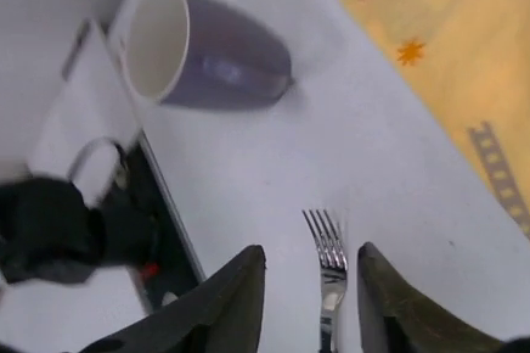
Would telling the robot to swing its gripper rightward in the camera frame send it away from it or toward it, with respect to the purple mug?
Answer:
away from it
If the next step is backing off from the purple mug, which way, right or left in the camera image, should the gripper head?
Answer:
right
